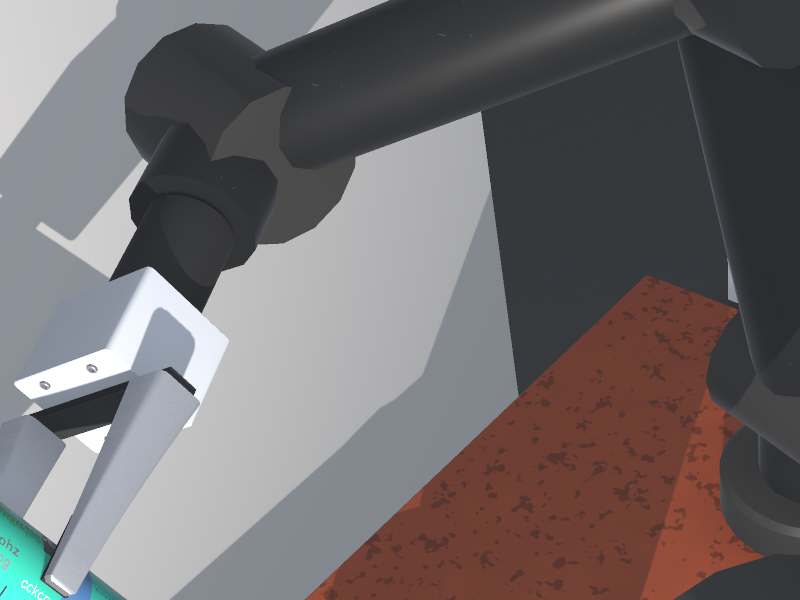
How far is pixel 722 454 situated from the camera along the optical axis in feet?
3.172

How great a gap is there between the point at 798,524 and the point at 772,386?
0.098m

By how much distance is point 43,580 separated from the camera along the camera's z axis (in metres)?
0.595

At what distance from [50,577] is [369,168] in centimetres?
58.5

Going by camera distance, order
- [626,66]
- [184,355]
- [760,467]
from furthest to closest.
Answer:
1. [626,66]
2. [760,467]
3. [184,355]

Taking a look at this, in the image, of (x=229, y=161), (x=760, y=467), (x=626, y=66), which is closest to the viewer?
(x=229, y=161)

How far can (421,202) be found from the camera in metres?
1.191

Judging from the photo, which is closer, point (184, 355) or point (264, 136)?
point (184, 355)

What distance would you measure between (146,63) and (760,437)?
0.432 m

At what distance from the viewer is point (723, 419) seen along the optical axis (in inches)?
40.75

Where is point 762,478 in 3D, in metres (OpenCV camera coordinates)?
(0.226, 0.111, 0.942)

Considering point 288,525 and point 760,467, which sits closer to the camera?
point 760,467

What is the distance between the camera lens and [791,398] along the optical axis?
0.864 metres

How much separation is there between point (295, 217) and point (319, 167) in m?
0.030

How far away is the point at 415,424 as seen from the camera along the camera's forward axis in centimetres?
129.1

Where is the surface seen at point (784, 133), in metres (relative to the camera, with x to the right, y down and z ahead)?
(0.183, -0.079, 0.720)

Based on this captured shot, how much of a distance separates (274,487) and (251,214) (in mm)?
466

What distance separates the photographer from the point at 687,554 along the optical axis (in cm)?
94.8

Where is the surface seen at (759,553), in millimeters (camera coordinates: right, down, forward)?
(223, 157, 935)

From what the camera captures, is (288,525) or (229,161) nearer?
(229,161)

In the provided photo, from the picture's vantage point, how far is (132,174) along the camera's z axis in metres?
0.952

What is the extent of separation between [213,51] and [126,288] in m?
0.163

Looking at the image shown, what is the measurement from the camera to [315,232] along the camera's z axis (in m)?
1.106
